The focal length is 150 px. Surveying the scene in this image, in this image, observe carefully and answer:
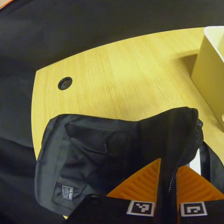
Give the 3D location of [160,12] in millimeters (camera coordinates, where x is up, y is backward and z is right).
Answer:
(402, -391, 135)

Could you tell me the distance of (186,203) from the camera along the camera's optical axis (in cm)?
5.9

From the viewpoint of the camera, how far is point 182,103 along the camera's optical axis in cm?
38.4

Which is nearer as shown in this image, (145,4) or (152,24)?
(145,4)

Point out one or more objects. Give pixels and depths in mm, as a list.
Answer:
- worktop [130, 74]: 473 mm
- schoolbag [94, 157]: 289 mm

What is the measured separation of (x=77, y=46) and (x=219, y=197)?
0.613 meters

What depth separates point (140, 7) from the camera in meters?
0.363

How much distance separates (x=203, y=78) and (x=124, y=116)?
9.97 inches

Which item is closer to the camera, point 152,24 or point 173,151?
point 173,151

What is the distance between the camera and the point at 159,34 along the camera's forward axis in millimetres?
520

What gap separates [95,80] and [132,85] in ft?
0.435

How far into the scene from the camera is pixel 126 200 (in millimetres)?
69

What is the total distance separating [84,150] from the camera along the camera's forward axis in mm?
294

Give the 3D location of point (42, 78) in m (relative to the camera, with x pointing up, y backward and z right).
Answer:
(0.150, -0.586, -0.322)

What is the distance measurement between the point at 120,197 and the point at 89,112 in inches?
15.15

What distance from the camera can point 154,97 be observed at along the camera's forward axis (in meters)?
0.416

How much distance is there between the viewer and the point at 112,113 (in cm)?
42.9

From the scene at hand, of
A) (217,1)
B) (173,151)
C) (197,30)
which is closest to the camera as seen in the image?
(173,151)
